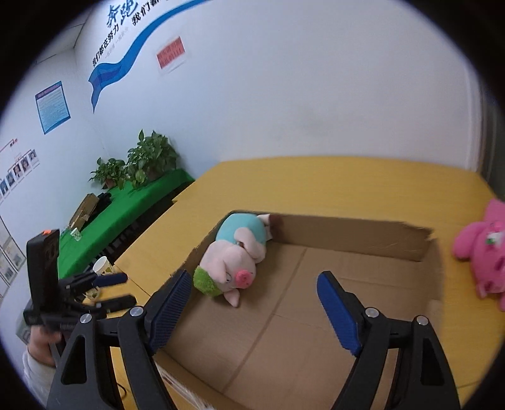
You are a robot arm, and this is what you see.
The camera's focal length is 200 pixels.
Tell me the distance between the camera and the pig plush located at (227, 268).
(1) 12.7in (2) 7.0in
1
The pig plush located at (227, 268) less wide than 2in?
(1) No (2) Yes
1
